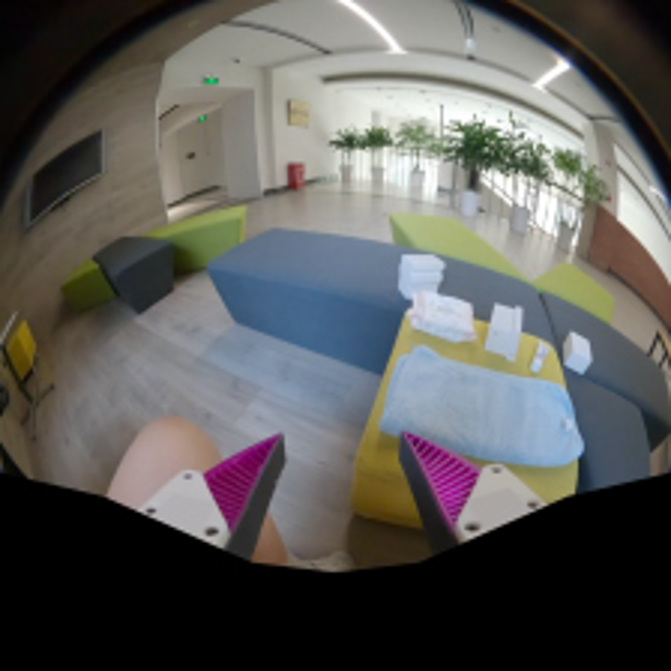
Prompt: How far from the camera would you say the surface at 393,292 is?
Response: 0.756 meters

Prompt: How far from the camera would you say the large blue-grey sofa at pixel 307,295 is?
Response: 0.839 meters

Prompt: How far from the camera would you say the surface at 322,348 is?
Response: 1.044 meters

